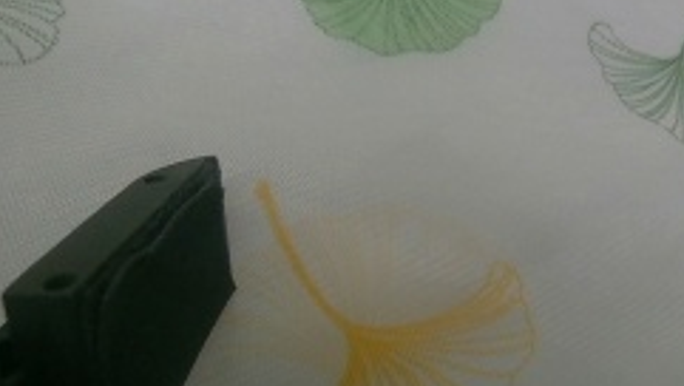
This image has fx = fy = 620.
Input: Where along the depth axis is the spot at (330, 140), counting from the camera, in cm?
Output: 13.9 cm
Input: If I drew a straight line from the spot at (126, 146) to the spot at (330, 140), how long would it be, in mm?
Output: 42 mm
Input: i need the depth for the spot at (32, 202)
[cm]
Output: 12.5 cm
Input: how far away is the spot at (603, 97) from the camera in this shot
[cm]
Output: 15.6 cm
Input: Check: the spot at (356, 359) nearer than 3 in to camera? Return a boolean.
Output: false
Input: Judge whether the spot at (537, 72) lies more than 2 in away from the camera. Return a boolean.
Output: true
